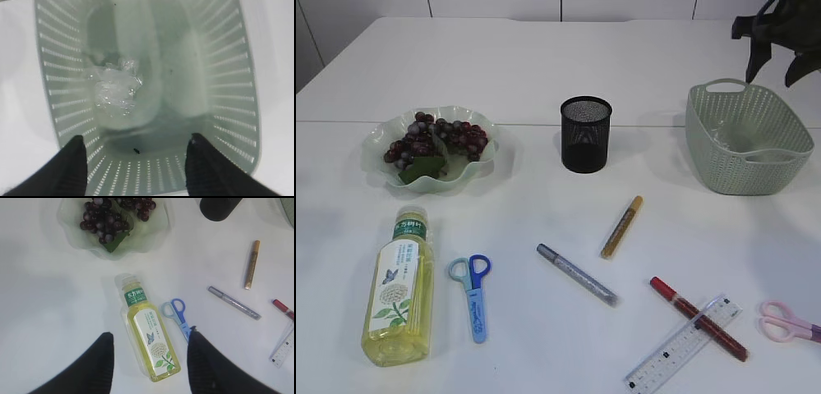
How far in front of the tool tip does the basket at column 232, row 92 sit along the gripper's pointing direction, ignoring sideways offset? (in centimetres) 11
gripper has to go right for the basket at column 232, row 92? Yes.
